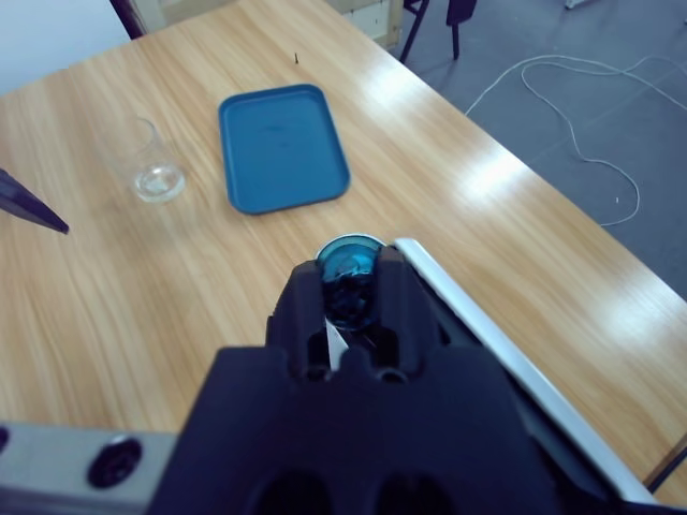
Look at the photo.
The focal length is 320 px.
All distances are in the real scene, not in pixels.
1. Length of the straight line joining point x=509, y=35 and point x=344, y=297?
2.567 m
2. Estimate depth: point x=509, y=35.
1.961 m
3. Estimate the distance from the camera to point x=649, y=459.
0.306 m
4. Along the viewing direction, how far away is point x=282, y=200?
0.439 m
5. Which one is closer to the lens, point x=52, y=350 or point x=344, y=297, in this image?
point x=344, y=297
6. camera to point x=602, y=136 distance pls
1.585 m
